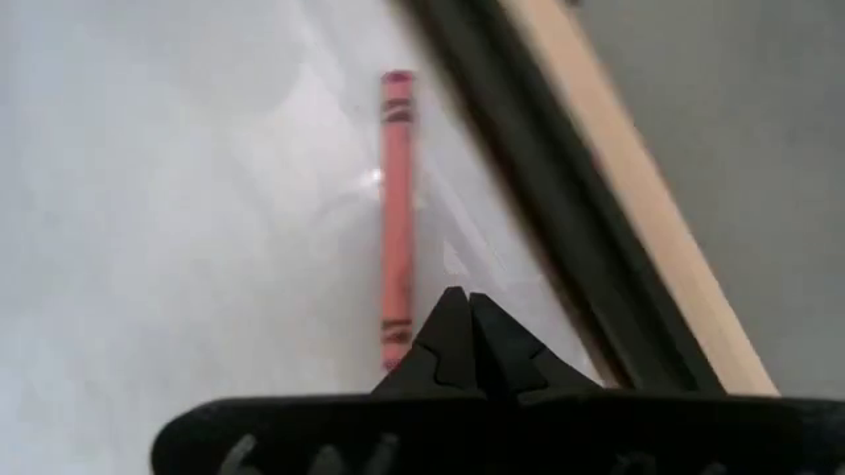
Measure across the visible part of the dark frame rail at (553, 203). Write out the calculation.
Real size ≈ 2.4 cm
Endpoints: (527, 219), (601, 177)
Apparent size = √((601 − 527)² + (219 − 177)²) = 85 px
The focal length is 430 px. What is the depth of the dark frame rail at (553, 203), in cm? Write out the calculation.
Distance = focal length × real size ÷ apparent size = 430 × 2.4 ÷ 85 = 12.1 cm
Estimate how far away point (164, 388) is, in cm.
12.1
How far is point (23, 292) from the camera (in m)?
0.12
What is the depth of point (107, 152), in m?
0.13
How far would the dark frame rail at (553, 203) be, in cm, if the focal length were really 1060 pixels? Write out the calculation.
Distance = focal length × real size ÷ apparent size = 1060 × 2.4 ÷ 85 = 29.9 cm
